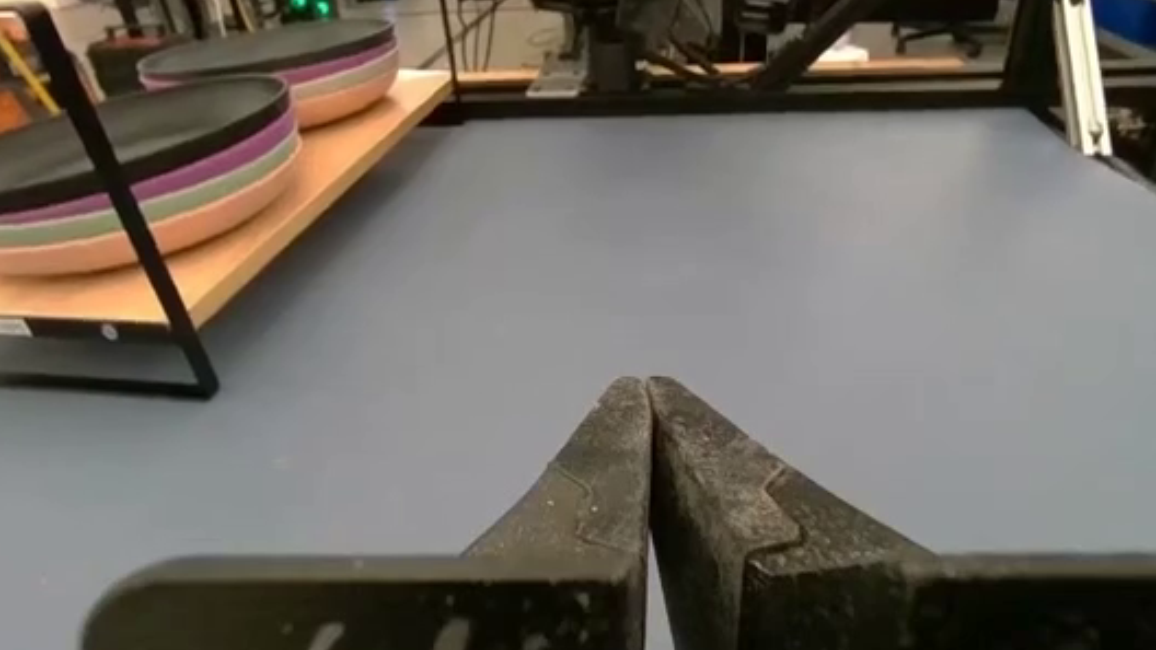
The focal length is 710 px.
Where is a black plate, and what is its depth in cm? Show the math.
Pixel: (294, 47)
Opposite edges: (139, 73), (391, 29)
Apparent size = √((391 − 139)² + (73 − 29)²) = 256 px
Real size ≈ 18.4 cm
Depth = focal length × real size ÷ apparent size = 710 × 18.4 ÷ 256 = 51.0 cm
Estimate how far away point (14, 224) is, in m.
0.323
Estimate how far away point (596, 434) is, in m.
0.084
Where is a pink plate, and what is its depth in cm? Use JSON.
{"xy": [103, 252], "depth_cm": 34.1}
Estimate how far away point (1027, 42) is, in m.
0.605
